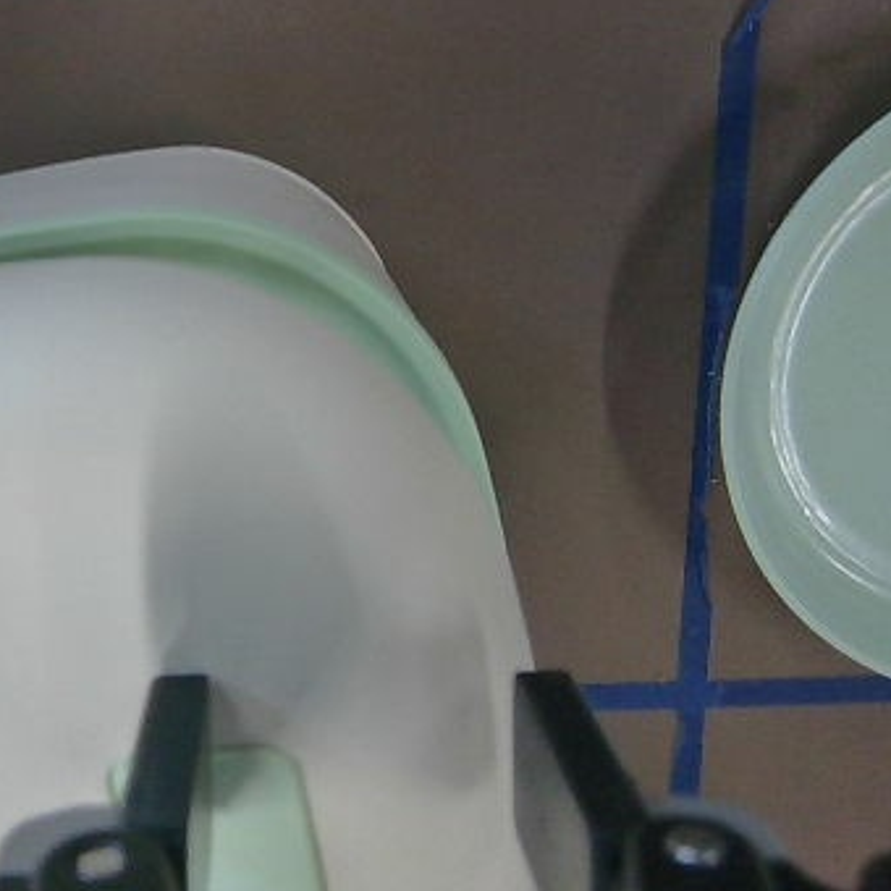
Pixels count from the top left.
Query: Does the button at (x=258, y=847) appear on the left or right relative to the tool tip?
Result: Left, as far as I can tell.
